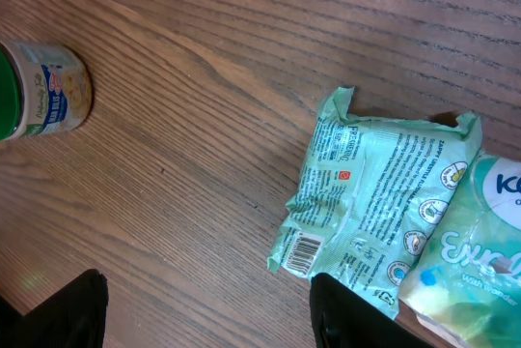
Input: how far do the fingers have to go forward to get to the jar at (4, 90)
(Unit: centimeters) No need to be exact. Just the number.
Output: 11
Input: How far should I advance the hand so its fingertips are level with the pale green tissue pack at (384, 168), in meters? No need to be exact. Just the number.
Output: 0.06
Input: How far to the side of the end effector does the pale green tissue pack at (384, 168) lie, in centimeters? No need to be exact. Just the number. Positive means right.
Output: 8
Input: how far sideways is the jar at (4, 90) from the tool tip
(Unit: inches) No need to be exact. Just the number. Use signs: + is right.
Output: -5
